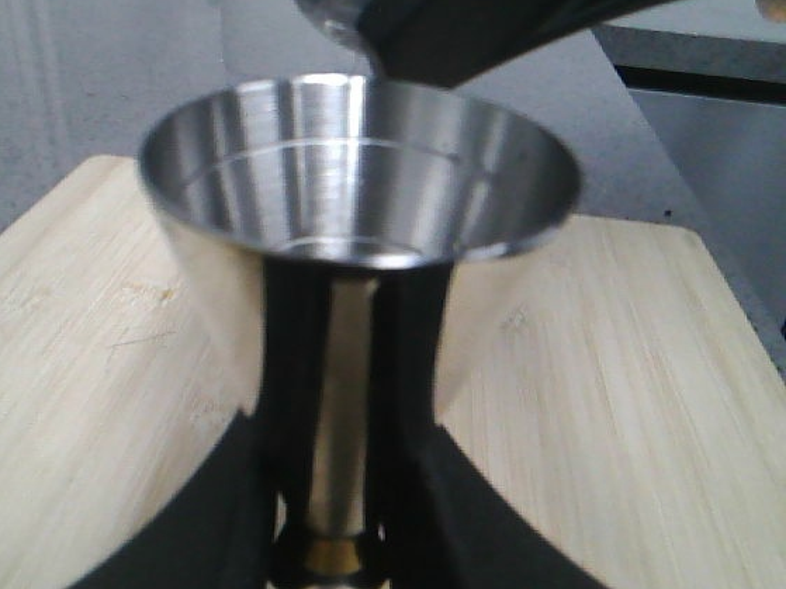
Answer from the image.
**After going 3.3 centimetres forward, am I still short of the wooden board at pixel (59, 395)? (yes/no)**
Yes

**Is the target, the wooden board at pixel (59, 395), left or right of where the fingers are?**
Left

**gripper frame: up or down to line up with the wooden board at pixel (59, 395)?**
Down

